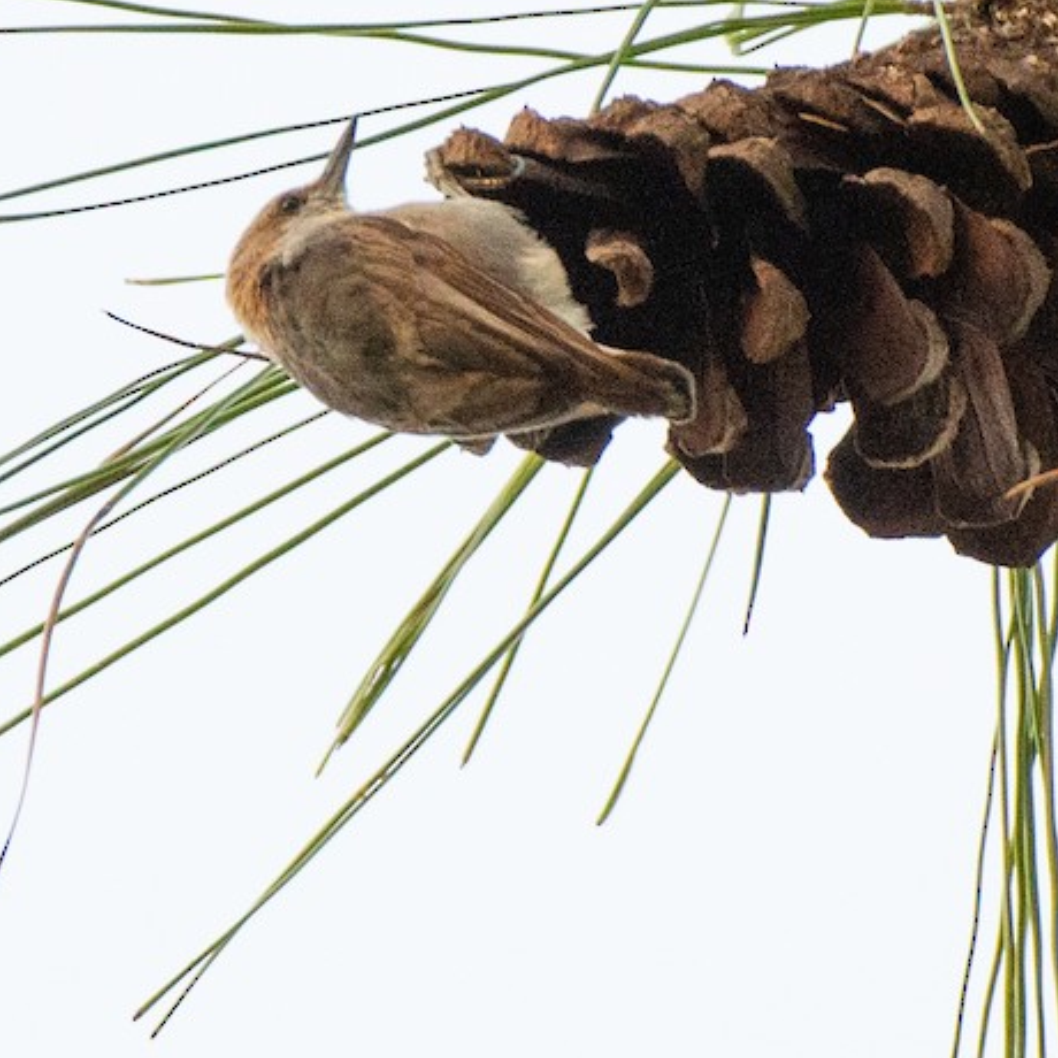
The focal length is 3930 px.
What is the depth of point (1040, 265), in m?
0.768
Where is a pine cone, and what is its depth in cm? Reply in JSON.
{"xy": [928, 281], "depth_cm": 77.8}
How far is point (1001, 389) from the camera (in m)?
0.769
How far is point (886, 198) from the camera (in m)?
0.774
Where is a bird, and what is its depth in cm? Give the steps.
Position in the image: (431, 316)
Opposite edges: (233, 251), (691, 410)
Apparent span = √((691 − 233)² + (410 − 251)²) = 485 px
Real span ≈ 9.3 cm
Distance = focal length × real span / apparent span = 3930 × 9.3 / 485 = 75.4 cm
